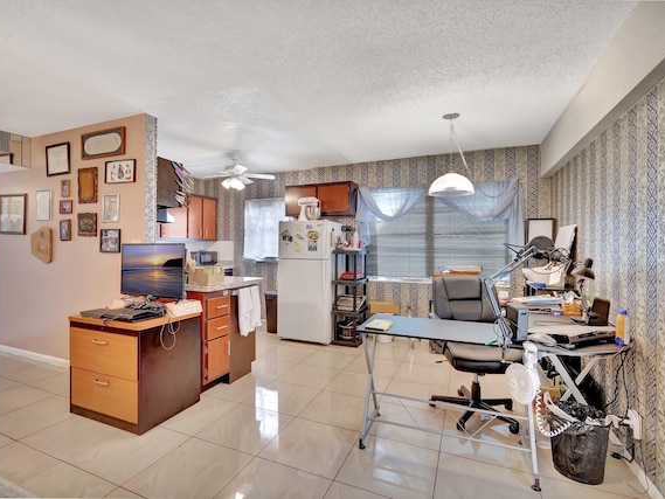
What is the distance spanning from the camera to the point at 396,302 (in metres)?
5.06

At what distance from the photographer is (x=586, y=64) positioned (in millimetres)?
2439

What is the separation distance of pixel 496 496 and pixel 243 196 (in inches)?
218

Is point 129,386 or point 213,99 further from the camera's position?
point 213,99

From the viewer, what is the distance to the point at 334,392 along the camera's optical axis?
3169 millimetres

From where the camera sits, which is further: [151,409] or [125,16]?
[151,409]

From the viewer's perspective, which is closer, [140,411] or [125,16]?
[125,16]

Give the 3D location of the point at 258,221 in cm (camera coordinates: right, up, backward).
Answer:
(-134, 51, -604)

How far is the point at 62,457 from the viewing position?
210 cm

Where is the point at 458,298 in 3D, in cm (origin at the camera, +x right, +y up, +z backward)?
(116, -45, -309)

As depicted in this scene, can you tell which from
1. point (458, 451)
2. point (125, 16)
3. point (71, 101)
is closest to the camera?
point (125, 16)

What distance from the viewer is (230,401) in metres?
2.94

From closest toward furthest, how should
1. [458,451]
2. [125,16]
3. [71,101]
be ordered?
[125,16]
[458,451]
[71,101]

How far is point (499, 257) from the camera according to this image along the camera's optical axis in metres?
4.68

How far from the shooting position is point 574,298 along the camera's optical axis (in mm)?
3130

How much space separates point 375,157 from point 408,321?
3.04 m

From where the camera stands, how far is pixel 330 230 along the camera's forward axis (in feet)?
15.3

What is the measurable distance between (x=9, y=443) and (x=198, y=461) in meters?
1.35

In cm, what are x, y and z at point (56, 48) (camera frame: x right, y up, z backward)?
(-183, 134, -219)

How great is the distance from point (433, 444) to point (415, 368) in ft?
4.83

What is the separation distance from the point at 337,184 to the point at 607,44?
11.2ft

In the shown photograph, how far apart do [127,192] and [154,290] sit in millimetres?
1214

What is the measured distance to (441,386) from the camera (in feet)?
10.9
